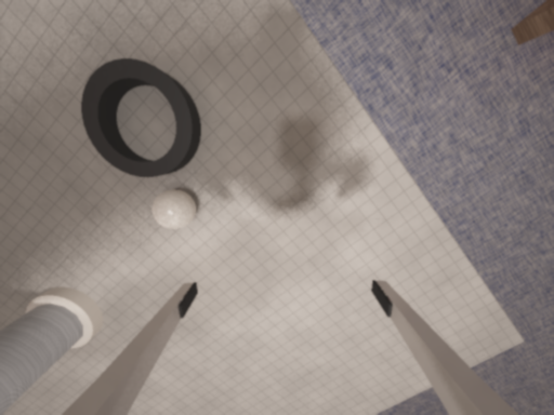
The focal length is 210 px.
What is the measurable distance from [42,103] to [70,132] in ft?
0.121

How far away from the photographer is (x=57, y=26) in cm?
19.9

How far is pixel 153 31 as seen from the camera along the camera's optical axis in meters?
0.199

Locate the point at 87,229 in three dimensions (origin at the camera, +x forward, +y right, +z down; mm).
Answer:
(259, -240, 28)

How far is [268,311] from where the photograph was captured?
0.288 metres

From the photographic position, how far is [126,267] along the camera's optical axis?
0.273 m

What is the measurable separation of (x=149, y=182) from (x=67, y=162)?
9.5 centimetres

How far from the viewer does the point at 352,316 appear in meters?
0.287

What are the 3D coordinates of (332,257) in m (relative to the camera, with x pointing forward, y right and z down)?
(0.262, 0.071, 0.064)

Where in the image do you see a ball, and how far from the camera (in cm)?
(173,209), 20.6 cm

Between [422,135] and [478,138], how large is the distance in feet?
0.780

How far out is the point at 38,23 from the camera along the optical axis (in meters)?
0.199

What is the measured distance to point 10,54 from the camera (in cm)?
20.7

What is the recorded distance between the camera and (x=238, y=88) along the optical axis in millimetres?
211

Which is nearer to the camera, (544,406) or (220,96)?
(220,96)

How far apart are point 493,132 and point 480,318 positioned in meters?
0.975

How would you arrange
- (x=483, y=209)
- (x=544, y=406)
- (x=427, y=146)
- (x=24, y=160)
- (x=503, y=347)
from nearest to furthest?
(x=24, y=160) → (x=503, y=347) → (x=427, y=146) → (x=483, y=209) → (x=544, y=406)

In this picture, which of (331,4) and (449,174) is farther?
(449,174)
